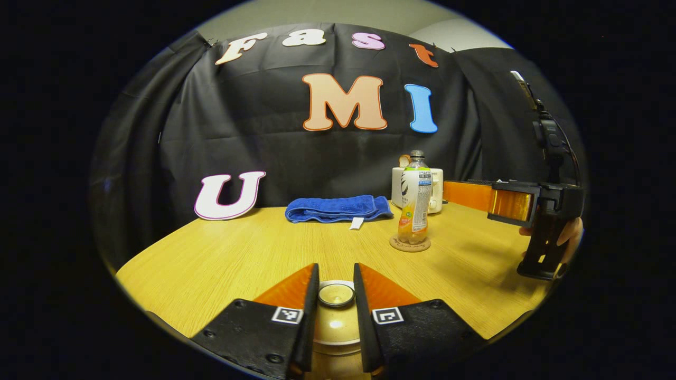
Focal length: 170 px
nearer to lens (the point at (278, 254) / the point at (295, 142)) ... The point at (278, 254).
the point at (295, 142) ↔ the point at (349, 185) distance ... 0.297 metres.
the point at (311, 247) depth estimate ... 0.318 metres.
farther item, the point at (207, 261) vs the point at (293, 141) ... The point at (293, 141).
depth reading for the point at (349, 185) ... 0.690 metres.
